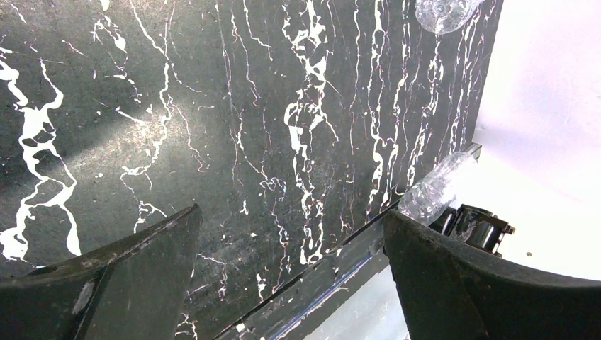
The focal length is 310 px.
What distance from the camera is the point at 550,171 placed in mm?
642

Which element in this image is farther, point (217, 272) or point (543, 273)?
point (217, 272)

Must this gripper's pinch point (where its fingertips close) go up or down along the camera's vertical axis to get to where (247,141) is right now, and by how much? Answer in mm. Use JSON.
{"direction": "up", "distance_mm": 46}

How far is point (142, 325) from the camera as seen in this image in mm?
92

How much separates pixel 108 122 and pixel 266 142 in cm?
12.7

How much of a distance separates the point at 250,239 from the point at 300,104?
140 mm

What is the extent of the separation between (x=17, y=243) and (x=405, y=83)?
421 millimetres

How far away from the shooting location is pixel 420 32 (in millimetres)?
396

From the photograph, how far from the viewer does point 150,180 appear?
216mm

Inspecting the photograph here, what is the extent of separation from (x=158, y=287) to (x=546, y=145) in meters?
0.776

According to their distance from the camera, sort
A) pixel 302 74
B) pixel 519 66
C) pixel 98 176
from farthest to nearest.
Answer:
pixel 519 66 → pixel 302 74 → pixel 98 176

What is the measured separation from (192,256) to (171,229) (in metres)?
0.028

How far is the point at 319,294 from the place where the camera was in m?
0.439

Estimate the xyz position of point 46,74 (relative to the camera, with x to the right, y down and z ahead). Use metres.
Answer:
(-0.131, -0.052, 0.160)

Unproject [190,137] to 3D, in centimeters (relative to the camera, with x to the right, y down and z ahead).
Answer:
(-7.7, -2.6, 22.6)

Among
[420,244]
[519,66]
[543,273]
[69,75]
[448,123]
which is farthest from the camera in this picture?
[519,66]

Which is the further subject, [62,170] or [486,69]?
[486,69]

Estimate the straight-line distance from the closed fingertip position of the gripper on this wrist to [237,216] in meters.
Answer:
0.144

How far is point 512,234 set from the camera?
0.475m

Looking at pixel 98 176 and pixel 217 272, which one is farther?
pixel 217 272

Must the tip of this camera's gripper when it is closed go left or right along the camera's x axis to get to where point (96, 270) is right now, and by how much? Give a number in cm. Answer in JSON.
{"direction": "left", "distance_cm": 4.6}

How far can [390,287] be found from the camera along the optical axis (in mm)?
629

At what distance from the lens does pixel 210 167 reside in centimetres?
24.6

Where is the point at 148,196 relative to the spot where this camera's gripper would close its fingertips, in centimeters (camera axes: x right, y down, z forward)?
(-10.3, -0.2, 6.9)

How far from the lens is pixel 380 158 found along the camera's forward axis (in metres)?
0.428

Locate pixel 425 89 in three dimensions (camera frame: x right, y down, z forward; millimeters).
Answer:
(195, -124, 455)

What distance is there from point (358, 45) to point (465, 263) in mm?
290
